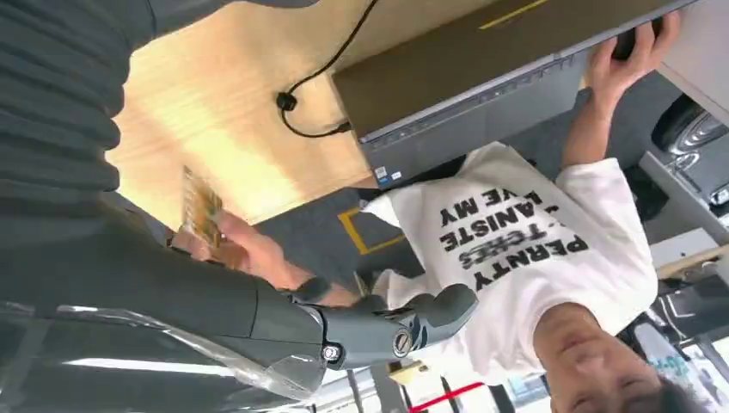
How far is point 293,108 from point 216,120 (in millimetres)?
95

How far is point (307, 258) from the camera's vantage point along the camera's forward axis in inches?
94.86

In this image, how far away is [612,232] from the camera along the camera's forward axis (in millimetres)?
646

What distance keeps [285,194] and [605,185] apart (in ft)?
1.843

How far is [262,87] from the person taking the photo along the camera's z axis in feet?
1.424

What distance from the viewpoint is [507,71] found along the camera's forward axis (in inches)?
8.96

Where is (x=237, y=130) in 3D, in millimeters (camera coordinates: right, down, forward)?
(-163, -100, 473)

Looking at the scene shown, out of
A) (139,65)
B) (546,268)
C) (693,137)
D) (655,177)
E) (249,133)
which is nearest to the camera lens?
(139,65)

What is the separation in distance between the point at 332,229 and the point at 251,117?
70.44 inches

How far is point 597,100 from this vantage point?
0.581 meters

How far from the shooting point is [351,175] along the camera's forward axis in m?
0.616

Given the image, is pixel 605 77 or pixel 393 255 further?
pixel 393 255

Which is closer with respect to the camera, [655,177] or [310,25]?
[310,25]

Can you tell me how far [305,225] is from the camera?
6.948 feet

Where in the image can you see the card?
(200,210)

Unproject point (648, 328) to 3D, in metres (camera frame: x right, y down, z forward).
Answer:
(1.187, 0.500, 1.543)

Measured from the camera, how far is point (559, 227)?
0.667 m

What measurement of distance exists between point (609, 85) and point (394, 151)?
0.335 metres
